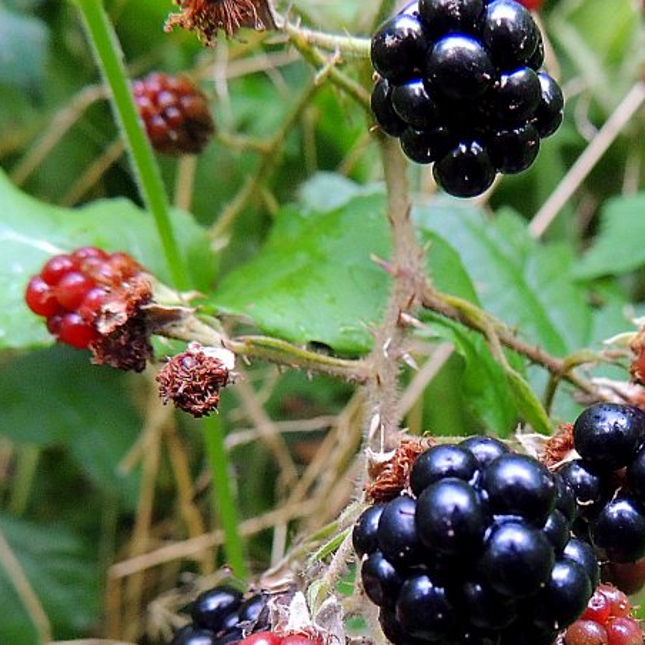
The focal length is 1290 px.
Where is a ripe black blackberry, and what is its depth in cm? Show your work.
Pixel: (474, 558)
Endpoints: (360, 517), (588, 595)
Size in the image = sqrt((588 - 360)^2 + (595 - 517)^2) = 241 px
Real size: about 1.7 cm
Depth = focal length * real size / size in the image = 1290 * 1.7 / 241 = 9.1 cm
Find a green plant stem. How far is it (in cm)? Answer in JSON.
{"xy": [166, 237], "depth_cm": 13.4}
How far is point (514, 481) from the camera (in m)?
0.093
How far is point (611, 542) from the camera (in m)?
0.105
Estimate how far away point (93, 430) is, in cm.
18.4
